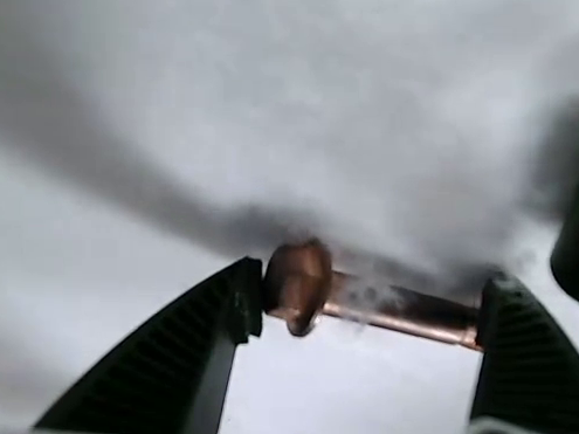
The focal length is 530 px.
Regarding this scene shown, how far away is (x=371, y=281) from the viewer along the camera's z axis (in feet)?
0.416

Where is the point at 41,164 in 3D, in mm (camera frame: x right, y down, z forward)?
(-53, -11, 112)

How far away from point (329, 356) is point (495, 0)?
0.114 metres

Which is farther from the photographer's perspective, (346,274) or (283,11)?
(346,274)

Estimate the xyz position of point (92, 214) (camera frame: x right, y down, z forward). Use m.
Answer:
(-0.046, -0.001, 0.123)

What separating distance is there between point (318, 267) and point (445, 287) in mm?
33

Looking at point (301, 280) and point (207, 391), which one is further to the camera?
point (301, 280)

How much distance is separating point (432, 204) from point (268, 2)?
51mm

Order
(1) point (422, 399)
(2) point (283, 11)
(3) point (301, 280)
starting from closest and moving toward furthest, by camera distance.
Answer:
(2) point (283, 11), (3) point (301, 280), (1) point (422, 399)

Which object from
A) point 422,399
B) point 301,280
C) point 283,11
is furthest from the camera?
point 422,399

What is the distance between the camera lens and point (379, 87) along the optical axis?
8.6 centimetres

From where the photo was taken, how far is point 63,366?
7.60 inches

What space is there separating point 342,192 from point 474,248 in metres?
0.033

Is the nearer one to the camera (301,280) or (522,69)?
(522,69)

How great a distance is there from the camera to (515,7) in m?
0.073

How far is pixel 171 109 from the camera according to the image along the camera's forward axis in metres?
0.095

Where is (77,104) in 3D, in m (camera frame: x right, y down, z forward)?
(-0.039, -0.021, 0.098)

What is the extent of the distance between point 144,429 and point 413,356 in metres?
0.092

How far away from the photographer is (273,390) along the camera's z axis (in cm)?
18.3

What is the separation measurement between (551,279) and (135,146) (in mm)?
95

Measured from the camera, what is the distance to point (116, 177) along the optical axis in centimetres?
11.2

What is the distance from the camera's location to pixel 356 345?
153 mm

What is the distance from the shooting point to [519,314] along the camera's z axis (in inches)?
4.23
